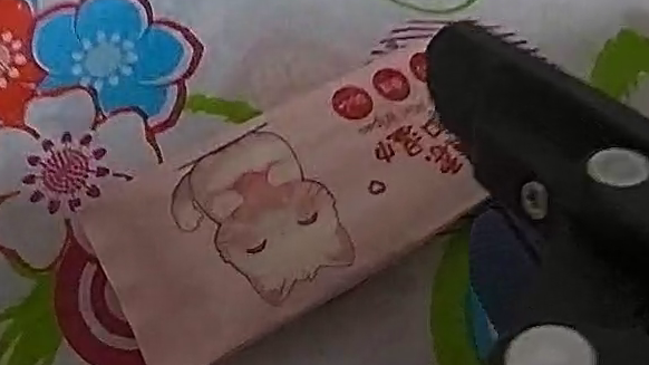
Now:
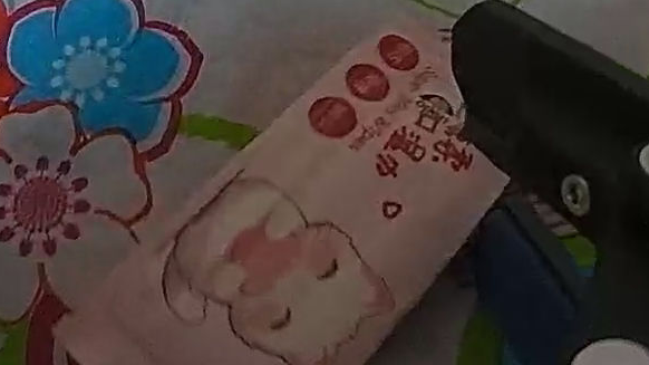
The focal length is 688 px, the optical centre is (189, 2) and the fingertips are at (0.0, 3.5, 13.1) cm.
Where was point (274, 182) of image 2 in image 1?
[266, 139]
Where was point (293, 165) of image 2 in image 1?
[281, 130]
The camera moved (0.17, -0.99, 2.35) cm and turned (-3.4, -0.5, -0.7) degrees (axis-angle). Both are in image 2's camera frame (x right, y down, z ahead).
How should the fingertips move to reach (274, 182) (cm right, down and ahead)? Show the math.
Same point in image 1: (266, 139)
Lens distortion: small
Without the rotation = (266, 139) rotated by (3.4, 0.5, 0.7) degrees = (270, 98)
Disparity in y = 98 - 182 = -84 px
Pixels from centre = 98 - 2 = 96 px
Depth = (focal length * move down - pixels from centre * move ahead) / disparity = (688 * (-0.99) - 96 * 2.35) / (-84) = (-681.12 - 225.6) / (-84) = -906.72 / (-84) = 10.8 cm
Right of the camera = (x - centre x) * depth / focal length = (274 - 189) * 10.8 / 688 = 1.3 cm
Down from the camera = (y - centre y) * depth / focal length = (182 - 2) * 10.8 / 688 = 2.8 cm
From the fingertips = (right, down, depth) - fingertips = (1.3, 2.8, 10.8) - (0.0, 3.5, 13.1) = (1.3, -0.7, -2.3) cm
Between the fingers? maybe
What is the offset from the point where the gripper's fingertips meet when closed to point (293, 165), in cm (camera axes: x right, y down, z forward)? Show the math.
Same point in image 1: (281, 130)
Lens distortion: small
Without the rotation = (281, 130) rotated by (3.4, 0.5, 0.7) degrees = (285, 89)
Disparity in y = 89 - 165 = -76 px
Pixels from centre = 89 - 2 = 87 px
Depth = (focal length * move down - pixels from centre * move ahead) / disparity = (688 * (-0.99) - 87 * 2.35) / (-76) = (-681.12 - 204.45) / (-76) = -885.57 / (-76) = 11.7 cm
Right of the camera = (x - centre x) * depth / focal length = (293 - 189) * 11.7 / 688 = 1.8 cm
Down from the camera = (y - centre y) * depth / focal length = (165 - 2) * 11.7 / 688 = 2.8 cm
From the fingertips = (right, down, depth) - fingertips = (1.8, 2.8, 11.7) - (0.0, 3.5, 13.1) = (1.8, -0.7, -1.4) cm
Between the fingers? maybe
